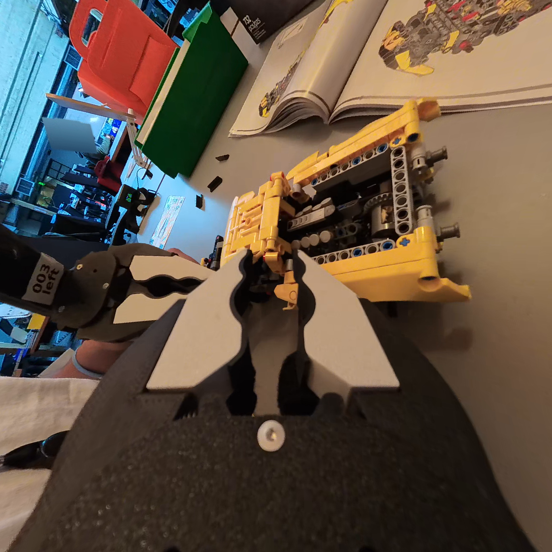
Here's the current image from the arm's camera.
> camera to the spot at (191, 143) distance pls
48.8 cm, roughly.
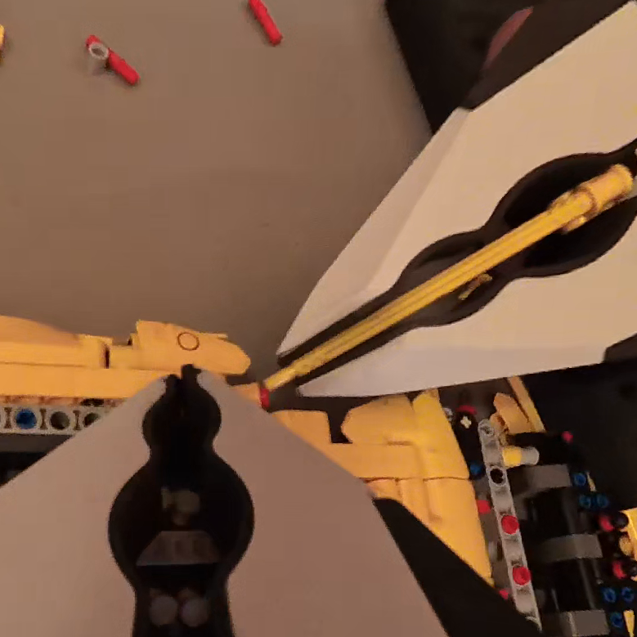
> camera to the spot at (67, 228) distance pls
22.1 cm, roughly.
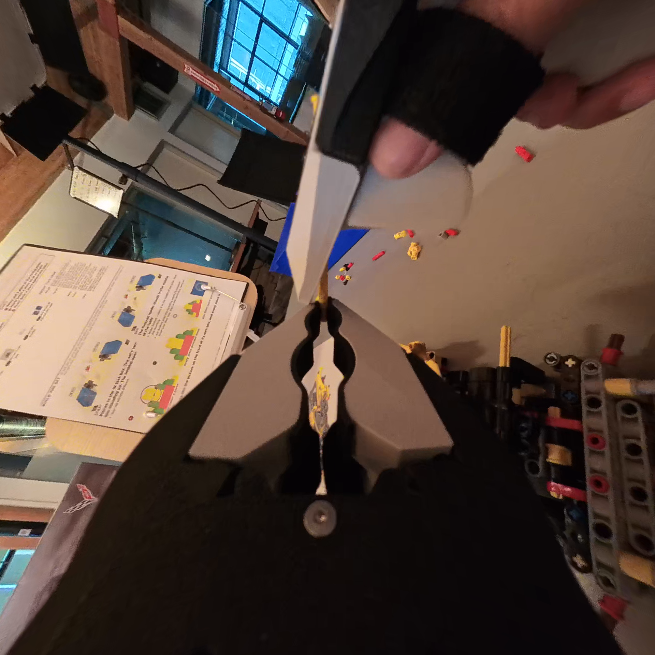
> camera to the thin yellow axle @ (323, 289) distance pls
12.7 cm, roughly.
